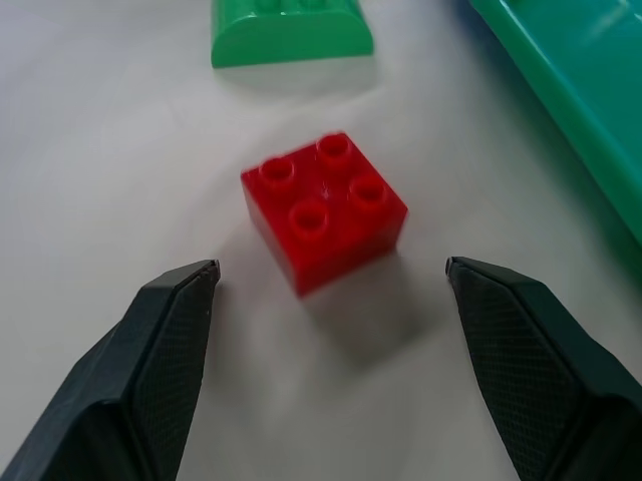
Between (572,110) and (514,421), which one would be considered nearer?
(514,421)

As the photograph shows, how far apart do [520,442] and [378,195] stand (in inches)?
2.22

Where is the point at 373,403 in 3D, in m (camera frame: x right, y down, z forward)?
(0.013, 0.037, 0.088)

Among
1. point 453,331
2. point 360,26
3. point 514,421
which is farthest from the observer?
point 360,26

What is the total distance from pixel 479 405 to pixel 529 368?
0.083 ft

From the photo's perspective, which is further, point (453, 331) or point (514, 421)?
point (453, 331)

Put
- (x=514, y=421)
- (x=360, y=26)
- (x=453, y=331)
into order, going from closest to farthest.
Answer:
1. (x=514, y=421)
2. (x=453, y=331)
3. (x=360, y=26)

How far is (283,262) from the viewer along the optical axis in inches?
3.70

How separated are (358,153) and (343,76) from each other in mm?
54

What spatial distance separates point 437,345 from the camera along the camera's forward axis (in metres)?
0.095

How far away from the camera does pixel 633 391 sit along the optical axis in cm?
5.7

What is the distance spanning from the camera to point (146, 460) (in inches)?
2.48

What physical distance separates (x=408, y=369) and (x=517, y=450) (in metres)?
0.027

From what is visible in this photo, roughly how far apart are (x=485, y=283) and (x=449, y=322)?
0.066ft

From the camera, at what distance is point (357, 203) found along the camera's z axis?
0.089 metres

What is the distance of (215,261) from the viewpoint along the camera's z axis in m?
0.103

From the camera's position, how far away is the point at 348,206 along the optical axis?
0.297 feet

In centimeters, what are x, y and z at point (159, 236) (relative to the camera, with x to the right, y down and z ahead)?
(-4.2, -0.1, 10.8)

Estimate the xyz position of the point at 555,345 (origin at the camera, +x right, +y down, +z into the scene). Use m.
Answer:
(0.038, 0.017, 0.061)

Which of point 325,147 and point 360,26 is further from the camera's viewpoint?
point 360,26

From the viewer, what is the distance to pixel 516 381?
0.234 feet

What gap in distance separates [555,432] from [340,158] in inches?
2.68

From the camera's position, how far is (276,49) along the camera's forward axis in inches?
5.29
